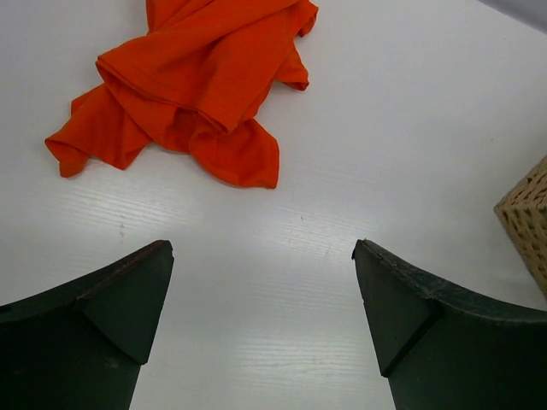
which one is more distant the point at pixel <197, 86> or the tabletop at pixel <411, 128>
Answer: Ranking the point at pixel <197, 86> and the tabletop at pixel <411, 128> by depth, the farther comes out as the tabletop.
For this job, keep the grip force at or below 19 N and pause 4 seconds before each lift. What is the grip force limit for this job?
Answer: 19 N
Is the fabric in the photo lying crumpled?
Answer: Yes, it is crumpled.
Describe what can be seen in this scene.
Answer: A bunched-up orange-red cloth lies on a plain whitish surface toward the upper left. Part of a tan woven object, like a basket, shows at the right edge, and a smooth grey shape is cut off at the top right corner. The dark fingers of a gripper reach in from the lower left and lower right.
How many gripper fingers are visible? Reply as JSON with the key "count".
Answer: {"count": 2}
Which is further off, the surface at <41, 284> or the surface at <289, 229>?
Answer: Out of the surface at <41, 284> and the surface at <289, 229>, the one further from the camera is the surface at <289, 229>.
In this picture, how far from the camera is the surface at <34, 276> in cm?
Answer: The depth at the surface at <34, 276> is 28.9 centimeters.
